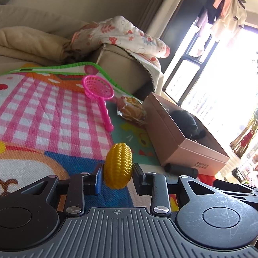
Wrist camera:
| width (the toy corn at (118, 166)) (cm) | 2.7 |
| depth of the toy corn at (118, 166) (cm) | 12.9 |
